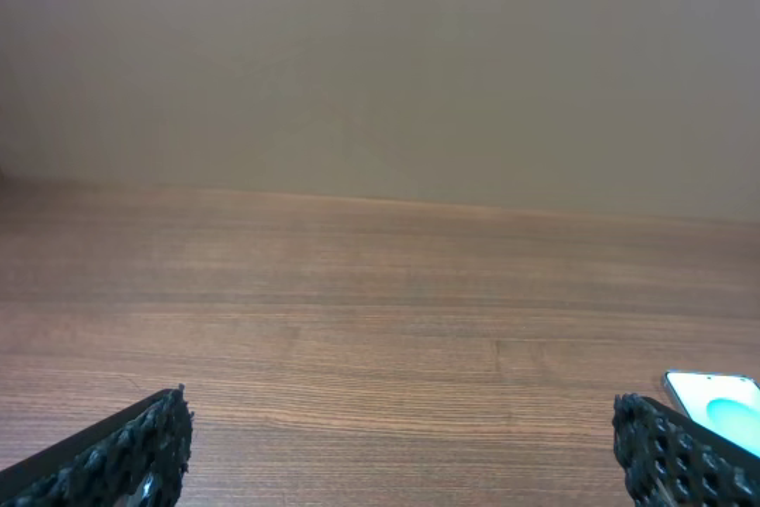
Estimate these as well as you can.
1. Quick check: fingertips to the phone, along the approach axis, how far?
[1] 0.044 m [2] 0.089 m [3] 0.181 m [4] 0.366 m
3
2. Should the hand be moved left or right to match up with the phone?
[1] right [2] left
1
